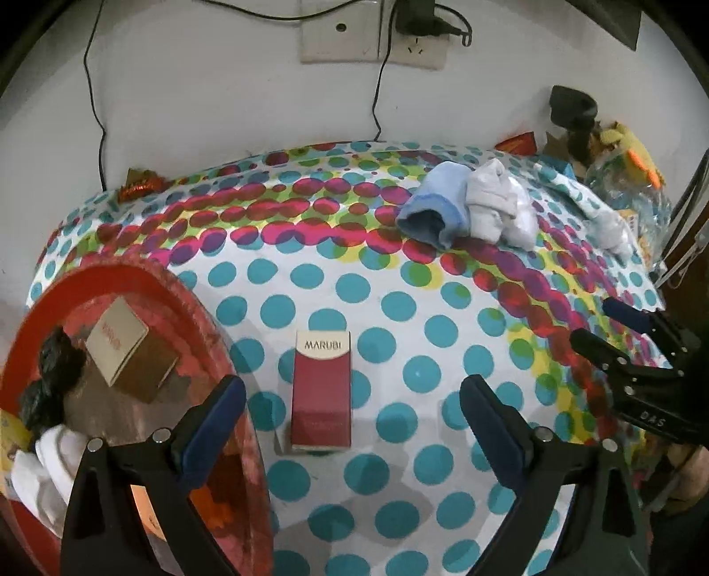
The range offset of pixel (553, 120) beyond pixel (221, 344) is 146 mm.
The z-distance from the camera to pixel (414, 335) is 176 mm.
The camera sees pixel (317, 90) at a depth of 240 mm.
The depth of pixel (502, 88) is 255 mm.
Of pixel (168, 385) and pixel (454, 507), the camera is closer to pixel (454, 507).
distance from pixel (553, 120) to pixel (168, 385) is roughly 574 mm
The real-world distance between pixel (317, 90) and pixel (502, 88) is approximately 261 mm.
